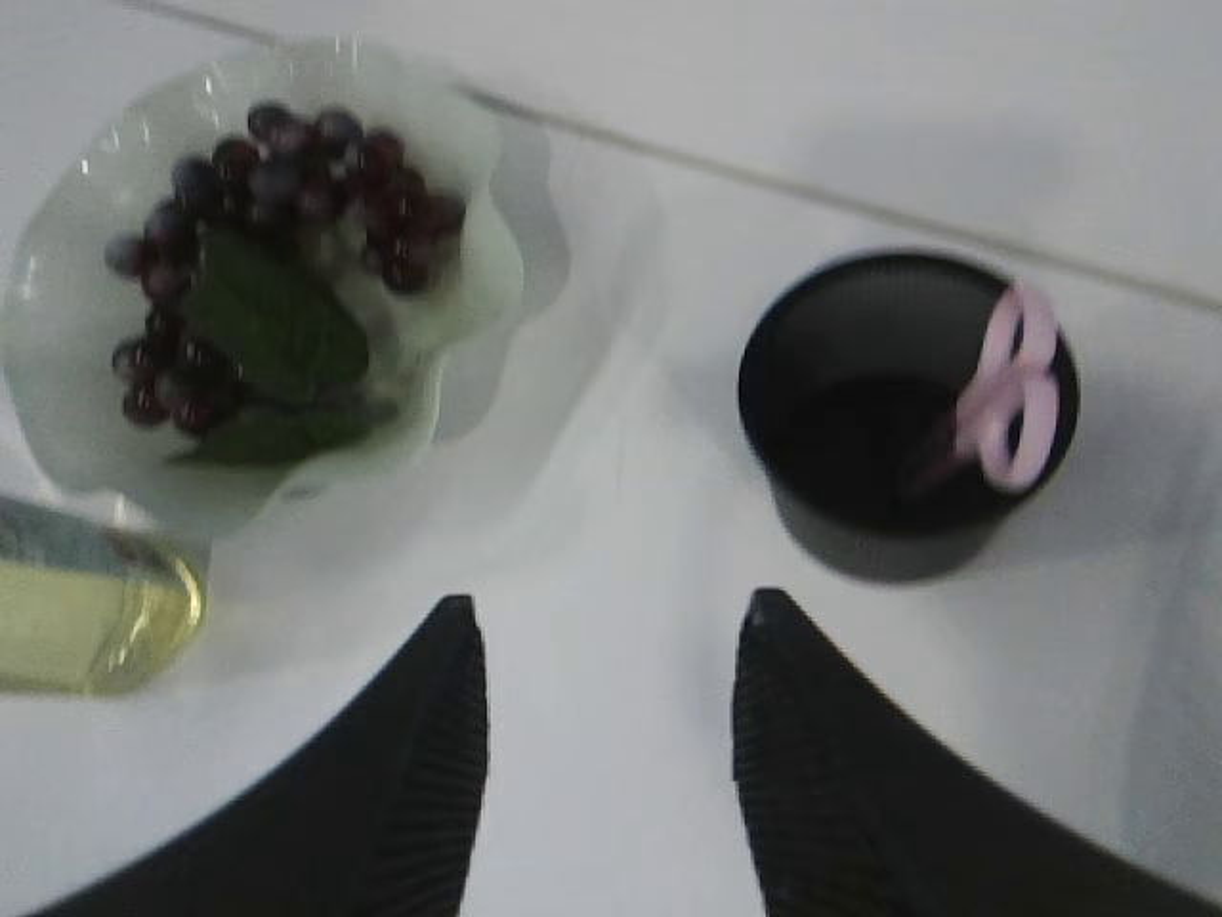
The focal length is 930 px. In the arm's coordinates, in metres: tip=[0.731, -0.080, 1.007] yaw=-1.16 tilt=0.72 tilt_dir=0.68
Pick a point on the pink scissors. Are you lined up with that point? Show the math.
Pink scissors: pixel (1012, 383)
Spot straight below the gripper: (735, 652)
Offset right in the picture ~ 0.077 m
Offset up in the picture ~ 0.059 m
Picture right, in the arm's axes = (cos(yaw), sin(yaw)) = (cos(-1.16), sin(-1.16)) = (0.399, -0.917)
Picture up, in the arm's axes = (-sin(yaw), cos(yaw)) = (0.917, 0.399)
Move = offset right * picture right + offset up * picture up = 0.077 * (0.399, -0.917) + 0.059 * (0.917, 0.399) = (0.085, -0.047) m
New position = tip + move = (0.731, -0.080) + (0.085, -0.047) = (0.816, -0.127) m
Length of the move = sqrt(0.085**2 + (-0.047)**2) = 0.097 m
Lined up (within 0.02 m)? 0.097 >= 0.02, so no
